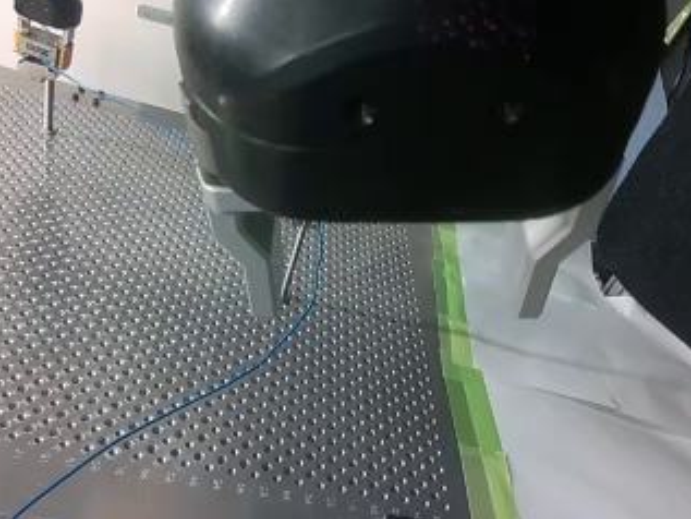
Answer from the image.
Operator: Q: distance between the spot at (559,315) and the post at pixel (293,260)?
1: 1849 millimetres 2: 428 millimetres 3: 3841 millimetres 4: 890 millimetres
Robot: 2
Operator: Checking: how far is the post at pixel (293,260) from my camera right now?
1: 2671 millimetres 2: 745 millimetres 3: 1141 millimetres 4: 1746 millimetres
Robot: 2
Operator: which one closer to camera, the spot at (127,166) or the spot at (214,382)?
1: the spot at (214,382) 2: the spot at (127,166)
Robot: 1
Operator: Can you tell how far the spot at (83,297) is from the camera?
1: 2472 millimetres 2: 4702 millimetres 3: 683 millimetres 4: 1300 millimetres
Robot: 3
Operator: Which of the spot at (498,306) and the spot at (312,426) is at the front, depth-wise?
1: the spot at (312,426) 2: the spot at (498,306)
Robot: 1
